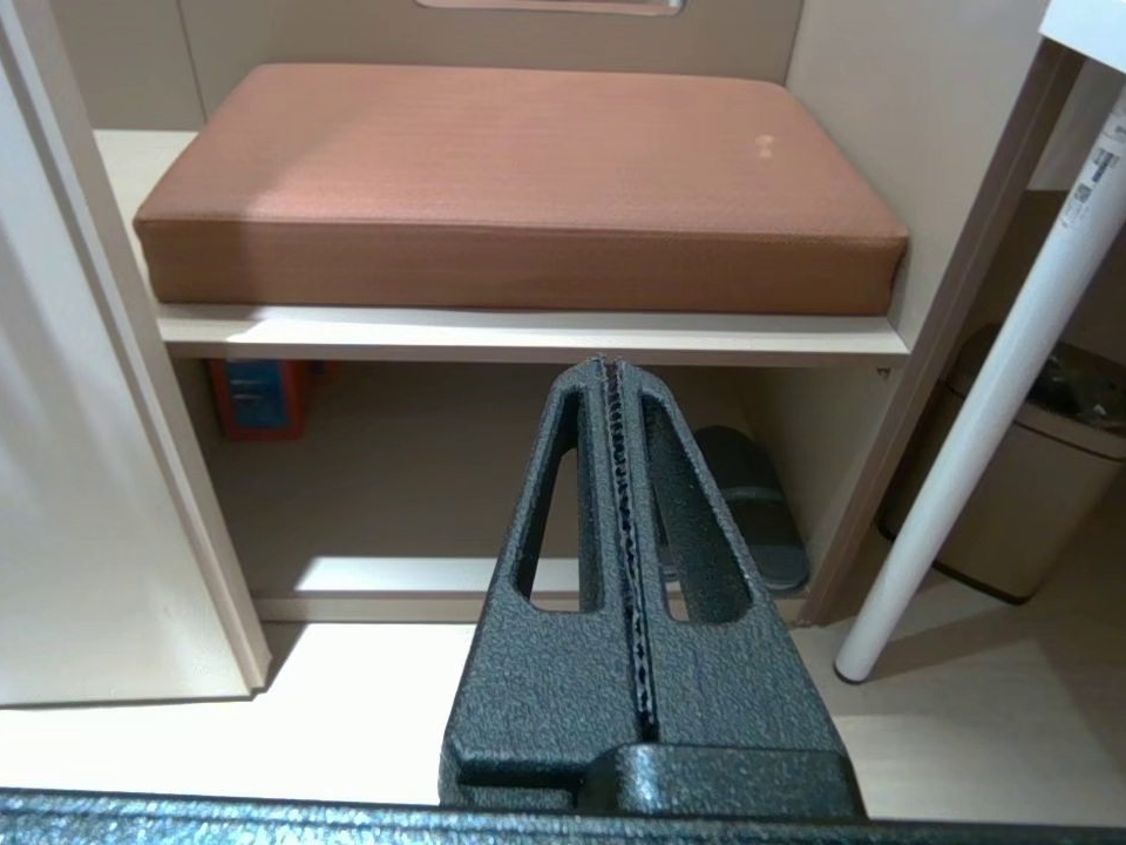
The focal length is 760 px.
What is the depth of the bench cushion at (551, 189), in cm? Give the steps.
Physical size ≈ 68.1 cm
Edge pixels: (158, 181), (876, 196)
Size in the image = √((876 − 158)² + (196 − 181)²) = 718 px
Distance from the camera = focal length × physical size ÷ size in the image = 760 × 68.1 ÷ 718 = 72.1 cm
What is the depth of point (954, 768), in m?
0.842
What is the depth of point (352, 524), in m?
1.003
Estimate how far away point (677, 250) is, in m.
0.683
